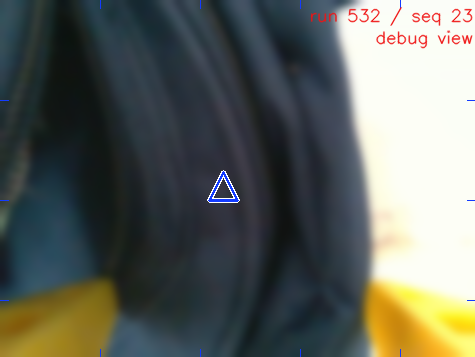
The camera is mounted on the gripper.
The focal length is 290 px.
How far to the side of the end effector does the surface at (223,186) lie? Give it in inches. 0.2 inches to the left
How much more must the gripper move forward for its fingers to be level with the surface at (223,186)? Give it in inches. 0.3 inches
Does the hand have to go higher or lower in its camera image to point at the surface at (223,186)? up
